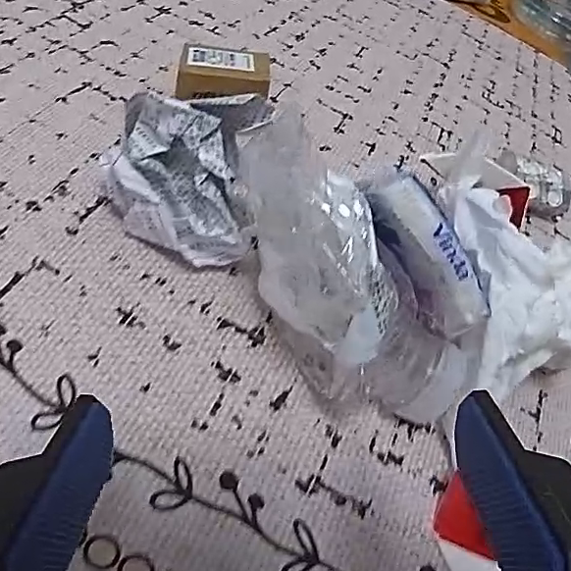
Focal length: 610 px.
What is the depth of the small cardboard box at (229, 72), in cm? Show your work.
Physical size: about 4.6 cm
Endpoints: (176, 72), (269, 72)
Size in pixels = 269 - 176 = 93 px
Depth = focal length * physical size / size in pixels = 610 * 4.6 / 93 = 30.2 cm
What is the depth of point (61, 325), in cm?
19.7
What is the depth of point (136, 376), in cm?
19.3
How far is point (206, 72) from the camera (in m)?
0.285
